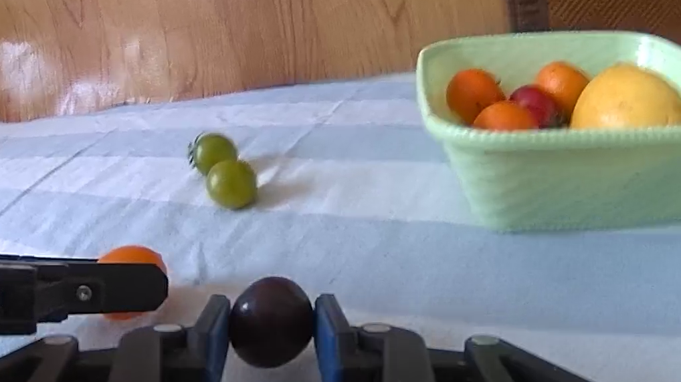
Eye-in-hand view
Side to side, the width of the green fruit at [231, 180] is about 3 centimeters.
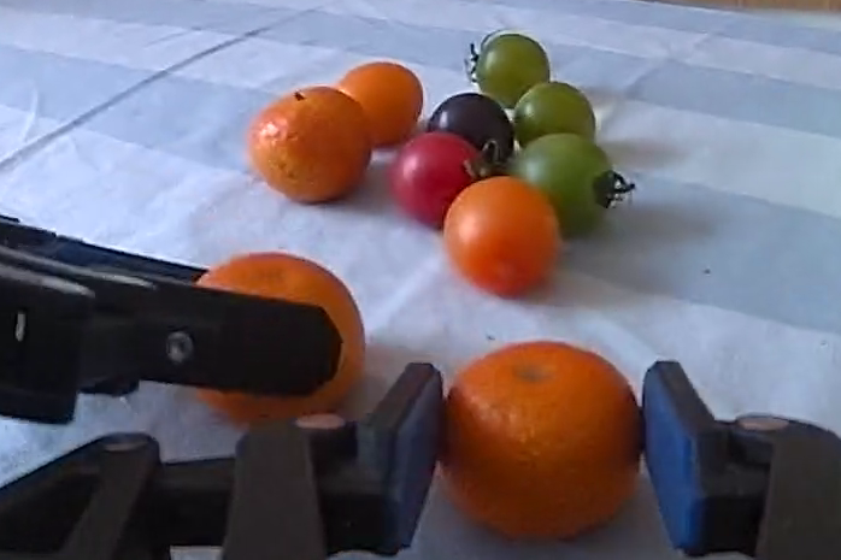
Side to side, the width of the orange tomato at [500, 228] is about 3 centimeters.
